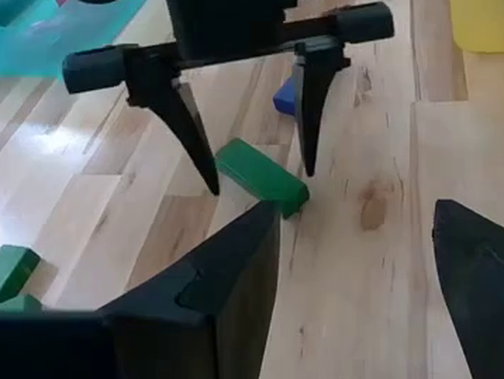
**Which way, right or left in the camera view, would the blue block seen at (283, 110) need to slide to close the horizontal gap with the green block seen at (2, 279)?**
left

**If the camera turned toward the green block seen at (2, 279) and badly overshot, from which edge of the view would the green block seen at (2, 279) leave, right or left?**
right

